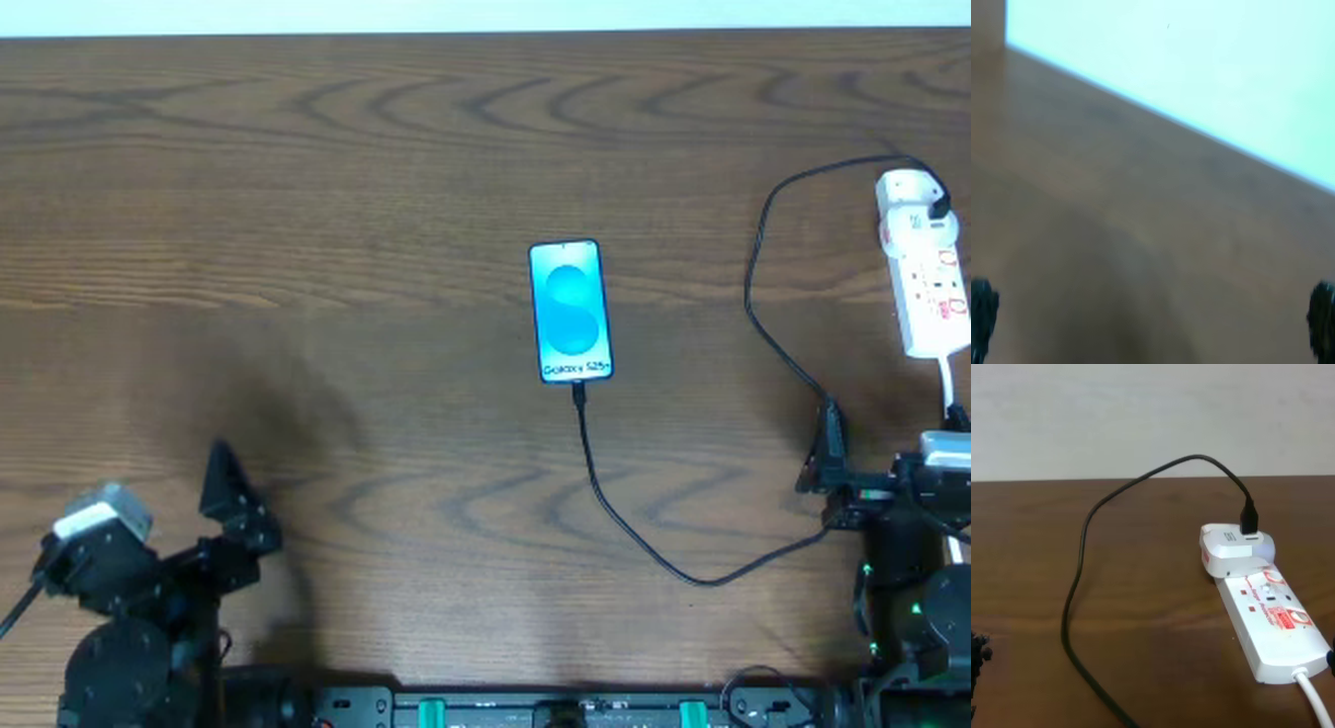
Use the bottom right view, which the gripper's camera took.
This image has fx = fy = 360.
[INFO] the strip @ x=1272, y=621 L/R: Right.
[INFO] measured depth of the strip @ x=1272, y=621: 11.9 inches.
